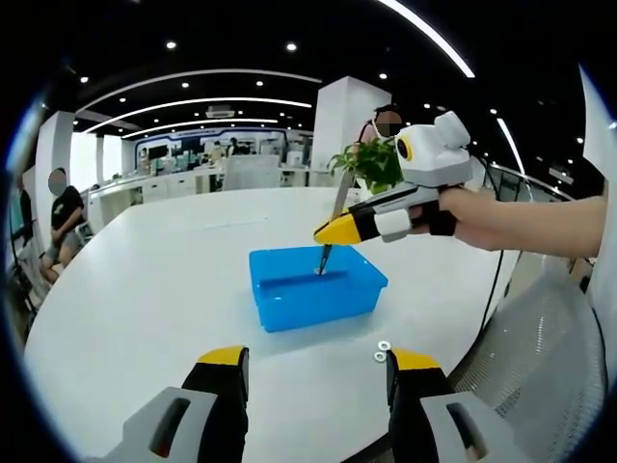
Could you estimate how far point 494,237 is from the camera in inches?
6.15

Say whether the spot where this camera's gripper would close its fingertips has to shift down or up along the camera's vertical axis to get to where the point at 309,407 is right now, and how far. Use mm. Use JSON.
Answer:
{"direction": "down", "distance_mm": 87}

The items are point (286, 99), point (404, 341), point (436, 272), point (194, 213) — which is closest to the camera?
point (404, 341)

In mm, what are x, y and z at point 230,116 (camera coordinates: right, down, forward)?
(-2233, -3430, 3962)

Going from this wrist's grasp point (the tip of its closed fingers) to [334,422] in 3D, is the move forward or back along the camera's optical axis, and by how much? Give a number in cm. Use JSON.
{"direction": "forward", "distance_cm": 2.0}

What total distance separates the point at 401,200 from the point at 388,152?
0.575 metres

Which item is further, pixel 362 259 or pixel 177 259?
pixel 177 259

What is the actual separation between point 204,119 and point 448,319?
586.9 cm

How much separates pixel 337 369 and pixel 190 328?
0.189 metres

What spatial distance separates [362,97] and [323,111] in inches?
30.65

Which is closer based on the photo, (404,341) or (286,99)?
(404,341)

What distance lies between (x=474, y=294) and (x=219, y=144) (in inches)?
216.35

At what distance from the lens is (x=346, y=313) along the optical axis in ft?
0.847

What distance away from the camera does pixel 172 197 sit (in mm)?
1998

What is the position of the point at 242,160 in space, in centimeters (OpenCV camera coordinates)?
(-64.4, -76.5, 150.5)

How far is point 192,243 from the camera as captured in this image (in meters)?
0.417

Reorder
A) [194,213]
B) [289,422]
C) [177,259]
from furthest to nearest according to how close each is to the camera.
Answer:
[194,213] > [177,259] > [289,422]

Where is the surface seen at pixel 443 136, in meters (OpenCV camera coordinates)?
(0.120, -0.110, 0.145)

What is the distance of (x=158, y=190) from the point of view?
1.879 m

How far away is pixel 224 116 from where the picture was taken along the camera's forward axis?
3910 mm

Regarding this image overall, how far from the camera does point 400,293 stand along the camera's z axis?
0.324m

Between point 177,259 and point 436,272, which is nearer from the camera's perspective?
point 177,259

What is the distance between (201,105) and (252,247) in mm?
5571

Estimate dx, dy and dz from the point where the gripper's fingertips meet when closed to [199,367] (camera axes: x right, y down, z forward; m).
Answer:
(-0.060, -0.004, -0.043)

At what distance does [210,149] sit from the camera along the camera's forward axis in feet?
13.421

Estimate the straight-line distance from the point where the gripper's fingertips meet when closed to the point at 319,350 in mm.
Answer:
113

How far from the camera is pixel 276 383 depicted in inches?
6.66
